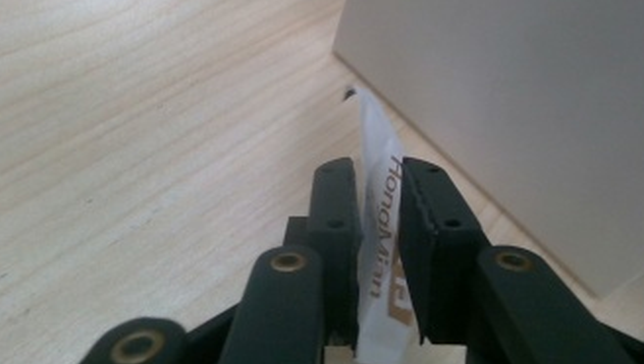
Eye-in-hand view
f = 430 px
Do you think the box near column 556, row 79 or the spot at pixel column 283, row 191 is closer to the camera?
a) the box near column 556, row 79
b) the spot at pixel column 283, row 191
a)
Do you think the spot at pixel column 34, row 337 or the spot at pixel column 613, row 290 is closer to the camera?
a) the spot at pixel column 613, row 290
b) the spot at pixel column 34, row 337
b)
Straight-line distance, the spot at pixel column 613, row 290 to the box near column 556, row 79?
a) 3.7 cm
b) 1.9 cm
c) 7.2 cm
c)
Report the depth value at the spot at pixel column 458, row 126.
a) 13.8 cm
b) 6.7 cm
a)
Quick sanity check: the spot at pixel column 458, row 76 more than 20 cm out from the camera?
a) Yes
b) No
b)
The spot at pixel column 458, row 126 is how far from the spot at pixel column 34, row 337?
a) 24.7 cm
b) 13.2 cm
b)
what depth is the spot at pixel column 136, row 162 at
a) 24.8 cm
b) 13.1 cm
b)
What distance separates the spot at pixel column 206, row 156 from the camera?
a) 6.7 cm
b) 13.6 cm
b)
